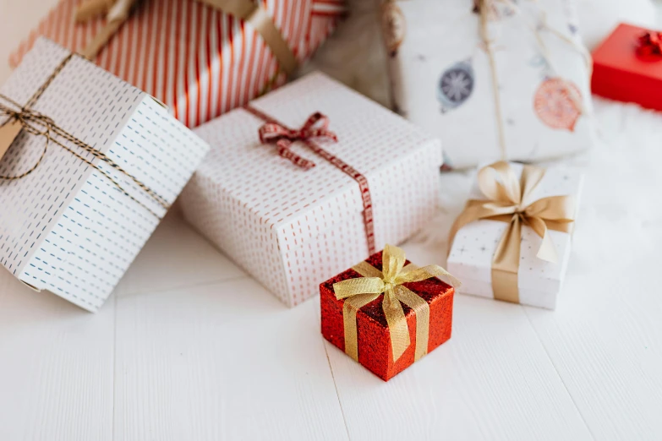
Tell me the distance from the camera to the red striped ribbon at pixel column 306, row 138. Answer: 107.6 centimetres
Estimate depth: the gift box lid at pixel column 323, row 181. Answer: 102.4 centimetres
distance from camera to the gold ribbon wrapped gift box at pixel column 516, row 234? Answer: 101.3 centimetres
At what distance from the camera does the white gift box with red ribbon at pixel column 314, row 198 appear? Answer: 100.5 centimetres
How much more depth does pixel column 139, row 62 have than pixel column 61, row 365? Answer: 15.5 centimetres
